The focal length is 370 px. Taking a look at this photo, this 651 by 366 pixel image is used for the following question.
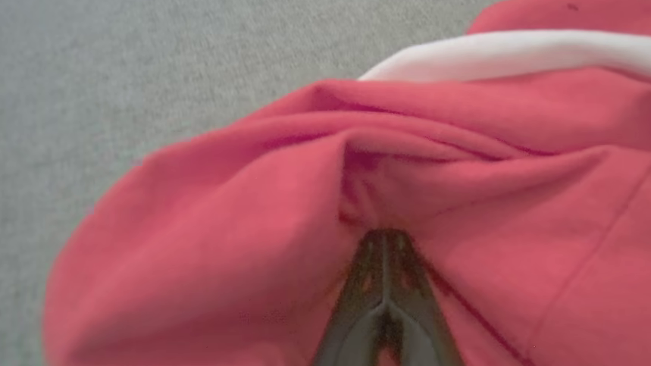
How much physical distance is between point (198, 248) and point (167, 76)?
3.43 inches

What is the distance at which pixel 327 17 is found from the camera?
15.5cm

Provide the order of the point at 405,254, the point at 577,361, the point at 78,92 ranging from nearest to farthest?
the point at 577,361, the point at 405,254, the point at 78,92

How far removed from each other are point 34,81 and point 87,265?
0.100 metres

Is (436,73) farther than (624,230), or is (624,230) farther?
(436,73)

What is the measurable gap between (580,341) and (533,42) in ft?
0.246

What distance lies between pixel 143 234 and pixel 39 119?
7.9 centimetres

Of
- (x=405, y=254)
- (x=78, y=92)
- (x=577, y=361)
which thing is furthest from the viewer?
(x=78, y=92)

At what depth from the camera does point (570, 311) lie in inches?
2.57

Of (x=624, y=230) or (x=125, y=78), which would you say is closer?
(x=624, y=230)

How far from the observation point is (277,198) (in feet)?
0.279

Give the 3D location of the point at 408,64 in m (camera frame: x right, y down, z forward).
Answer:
(0.023, -0.033, 0.104)

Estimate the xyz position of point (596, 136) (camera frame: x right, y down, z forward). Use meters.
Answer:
(0.062, -0.011, 0.078)

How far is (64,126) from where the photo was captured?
138 mm

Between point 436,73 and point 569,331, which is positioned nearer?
point 569,331

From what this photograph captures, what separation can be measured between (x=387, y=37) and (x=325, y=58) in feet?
0.084

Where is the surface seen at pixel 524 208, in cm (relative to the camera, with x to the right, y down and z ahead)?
(4.6, 0.6, 8.0)

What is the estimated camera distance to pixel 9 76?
0.526 feet

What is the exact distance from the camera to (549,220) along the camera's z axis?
0.249ft

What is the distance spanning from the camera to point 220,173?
99 mm

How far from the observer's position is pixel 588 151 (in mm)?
76

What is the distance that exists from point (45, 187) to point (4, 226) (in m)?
0.015

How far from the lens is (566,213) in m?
0.074
